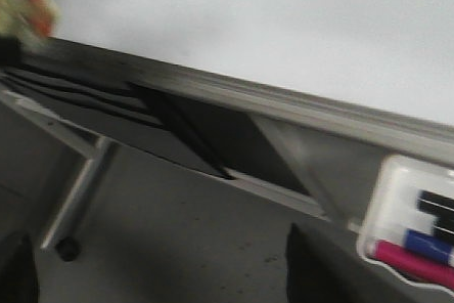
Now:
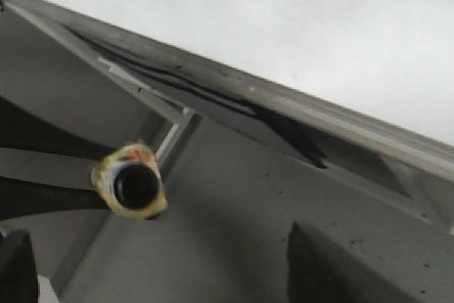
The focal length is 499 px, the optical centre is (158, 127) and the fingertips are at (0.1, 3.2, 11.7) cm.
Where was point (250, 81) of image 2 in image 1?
[146, 65]
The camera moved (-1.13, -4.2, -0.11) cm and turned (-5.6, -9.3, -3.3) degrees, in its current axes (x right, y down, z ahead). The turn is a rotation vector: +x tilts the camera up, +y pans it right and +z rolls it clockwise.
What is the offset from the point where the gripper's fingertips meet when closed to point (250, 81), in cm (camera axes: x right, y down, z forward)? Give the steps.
Same point in image 1: (146, 65)
Lens distortion: small
Corrected for the turn = (146, 65) rotated by (5.6, 9.3, 3.3) degrees = (233, 16)
Disparity in y = 16 - 81 = -65 px
Pixels from centre = 16 - 127 = -111 px
Depth = (focal length * move down - pixels from centre * move ahead) / disparity = (499 * (-4.2) - (-111) * (-0.11)) / (-65) = (-2095.8 - 12.21) / (-65) = -2108.01 / (-65) = 32.4 cm
Right of the camera = (x - centre x) * depth / focal length = (250 - 158) * 32.4 / 499 = 6.0 cm
Down from the camera = (y - centre y) * depth / focal length = (81 - 127) * 32.4 / 499 = -3.0 cm
From the fingertips = (right, down, depth) - fingertips = (6.0, -3.0, 32.4) - (0.1, 3.2, 11.7) = (5.9, -6.2, 20.7) cm
Between the fingers? no
